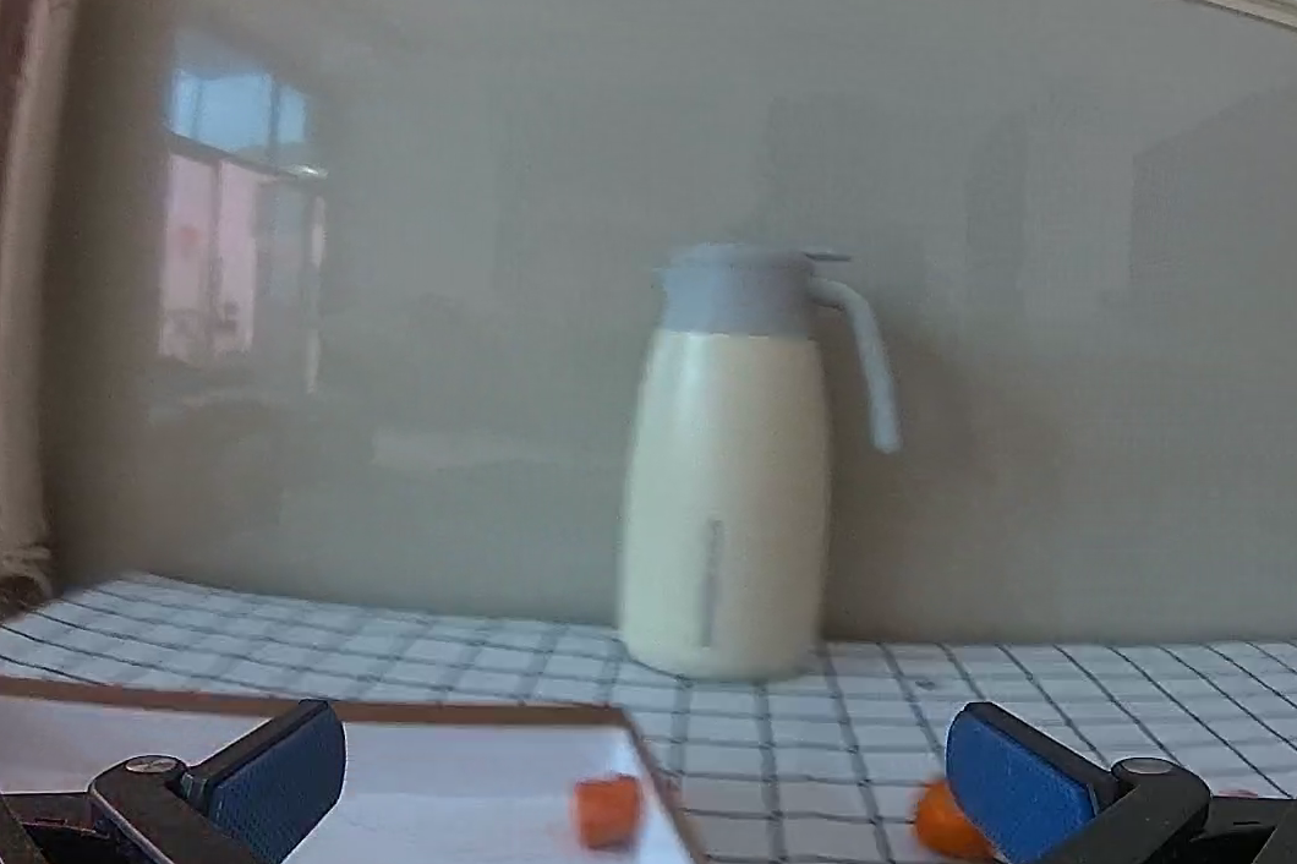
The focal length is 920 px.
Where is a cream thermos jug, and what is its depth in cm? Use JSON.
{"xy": [722, 558], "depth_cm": 56.0}
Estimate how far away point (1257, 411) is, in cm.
64.5
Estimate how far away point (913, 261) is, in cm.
65.4
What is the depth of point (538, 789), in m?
0.402
